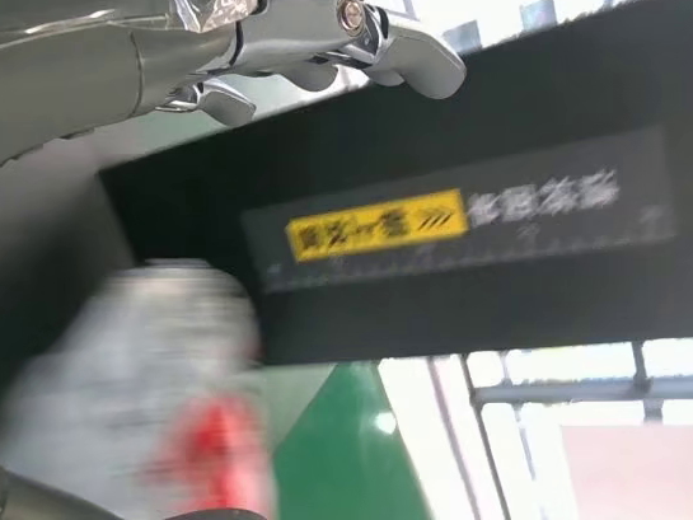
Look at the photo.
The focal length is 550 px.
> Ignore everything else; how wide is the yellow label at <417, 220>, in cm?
2.0cm.
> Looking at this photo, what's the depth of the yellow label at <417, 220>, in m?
0.226m.
